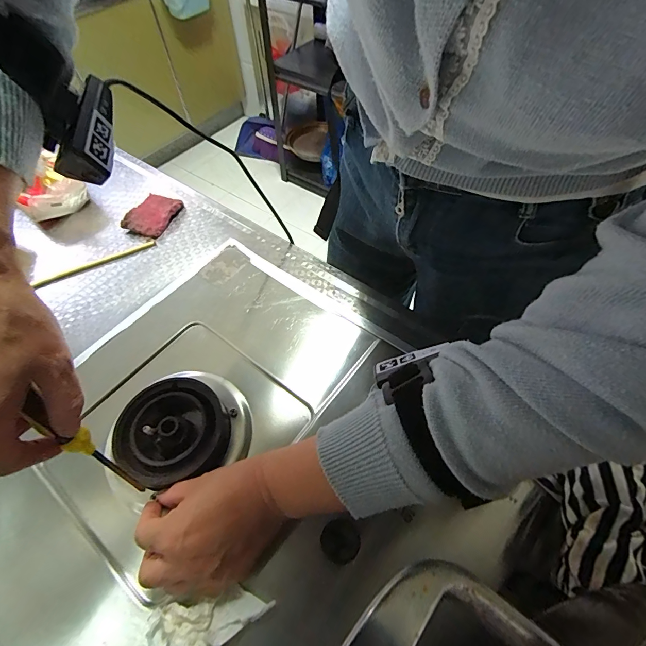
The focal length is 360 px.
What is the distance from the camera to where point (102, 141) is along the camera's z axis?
0.836 ft

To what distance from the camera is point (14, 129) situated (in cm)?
19.6

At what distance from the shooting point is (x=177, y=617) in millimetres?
272

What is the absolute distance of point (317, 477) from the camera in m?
0.263

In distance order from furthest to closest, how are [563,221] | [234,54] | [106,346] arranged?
[234,54] > [106,346] > [563,221]

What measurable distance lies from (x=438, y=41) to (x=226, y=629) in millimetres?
388

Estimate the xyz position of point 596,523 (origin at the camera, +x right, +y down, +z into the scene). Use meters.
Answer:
(0.200, 0.147, 0.266)

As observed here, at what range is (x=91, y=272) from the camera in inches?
19.83

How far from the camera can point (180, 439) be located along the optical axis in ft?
1.155

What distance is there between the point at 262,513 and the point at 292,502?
2.6 centimetres

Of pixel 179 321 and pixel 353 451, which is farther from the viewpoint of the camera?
pixel 179 321

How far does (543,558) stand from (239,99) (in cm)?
257.2

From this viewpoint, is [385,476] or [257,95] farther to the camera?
[257,95]

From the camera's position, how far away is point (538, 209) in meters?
0.306

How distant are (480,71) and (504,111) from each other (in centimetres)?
2.2

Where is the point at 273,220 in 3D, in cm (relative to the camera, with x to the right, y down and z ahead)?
(-24.1, -49.9, 176.2)

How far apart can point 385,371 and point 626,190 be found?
0.795 feet

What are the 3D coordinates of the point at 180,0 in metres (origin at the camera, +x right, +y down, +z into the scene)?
(-0.628, -1.415, 1.595)

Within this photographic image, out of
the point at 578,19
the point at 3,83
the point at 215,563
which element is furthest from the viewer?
the point at 215,563

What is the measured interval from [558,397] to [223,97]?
248.6 centimetres

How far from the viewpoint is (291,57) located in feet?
5.097

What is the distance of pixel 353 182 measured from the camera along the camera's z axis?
468mm

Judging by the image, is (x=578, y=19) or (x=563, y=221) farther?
(x=563, y=221)
